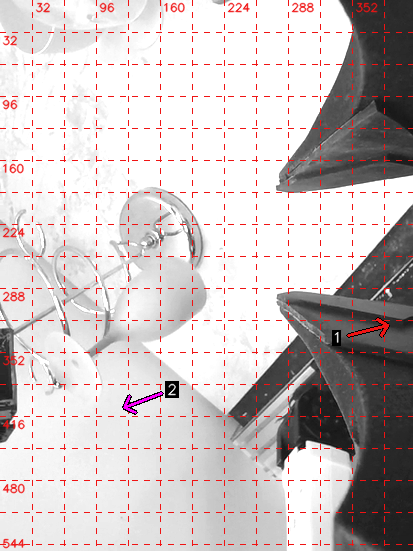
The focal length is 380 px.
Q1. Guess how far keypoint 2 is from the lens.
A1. 68.6 centimetres.

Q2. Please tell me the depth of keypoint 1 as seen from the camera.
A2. 9.5 centimetres.

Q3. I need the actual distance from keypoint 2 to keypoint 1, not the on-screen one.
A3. 65.8 centimetres.

